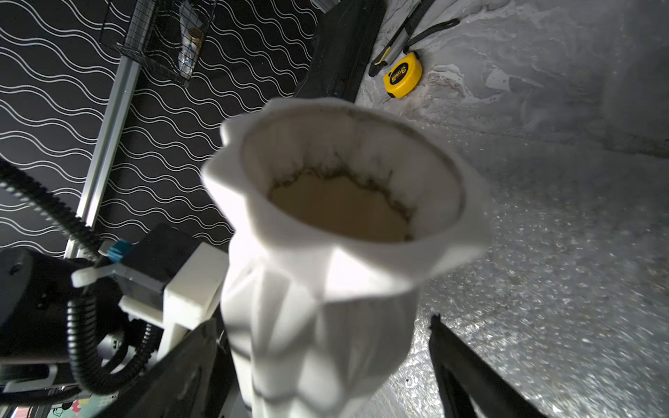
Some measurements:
TCP vertical move in camera frame for the yellow tape measure at pixel (403, 74)	up
the yellow tape measure at pixel (403, 74) lateral offset	right: 0.119 m
gripper advance to level with the yellow tape measure at pixel (403, 74)	0.354 m
